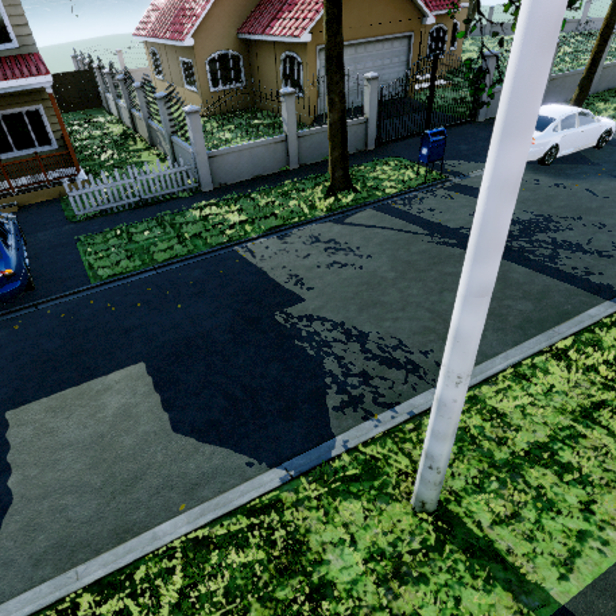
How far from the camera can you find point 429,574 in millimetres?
4500

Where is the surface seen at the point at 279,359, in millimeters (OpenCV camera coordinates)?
(-530, 954, 7707)

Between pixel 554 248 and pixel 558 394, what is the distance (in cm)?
506

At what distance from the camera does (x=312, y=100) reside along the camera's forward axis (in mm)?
20127

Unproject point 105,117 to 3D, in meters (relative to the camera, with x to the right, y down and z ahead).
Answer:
(-11.61, -10.68, 25.29)

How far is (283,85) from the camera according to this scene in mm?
21587

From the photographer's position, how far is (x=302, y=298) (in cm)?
931

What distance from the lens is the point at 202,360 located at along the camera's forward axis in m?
7.76

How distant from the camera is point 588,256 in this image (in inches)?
401

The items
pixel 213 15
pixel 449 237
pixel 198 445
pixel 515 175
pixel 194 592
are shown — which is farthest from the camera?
pixel 213 15

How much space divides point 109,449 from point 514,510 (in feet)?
18.3

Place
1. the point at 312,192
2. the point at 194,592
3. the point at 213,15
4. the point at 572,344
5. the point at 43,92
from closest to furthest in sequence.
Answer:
the point at 194,592, the point at 572,344, the point at 312,192, the point at 43,92, the point at 213,15

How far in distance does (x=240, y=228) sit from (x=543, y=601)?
34.4 feet

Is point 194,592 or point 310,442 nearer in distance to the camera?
point 194,592

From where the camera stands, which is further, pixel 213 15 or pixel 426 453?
pixel 213 15

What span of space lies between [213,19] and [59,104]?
11875mm

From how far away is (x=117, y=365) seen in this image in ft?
25.3

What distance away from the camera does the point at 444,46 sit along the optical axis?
27194 mm

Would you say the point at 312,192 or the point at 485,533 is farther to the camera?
the point at 312,192

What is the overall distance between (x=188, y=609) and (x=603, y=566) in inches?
176

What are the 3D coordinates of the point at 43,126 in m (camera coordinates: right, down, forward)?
(-9.33, -6.31, 15.45)

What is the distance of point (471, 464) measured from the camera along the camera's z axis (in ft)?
18.5

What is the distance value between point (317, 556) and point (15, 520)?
13.1 feet
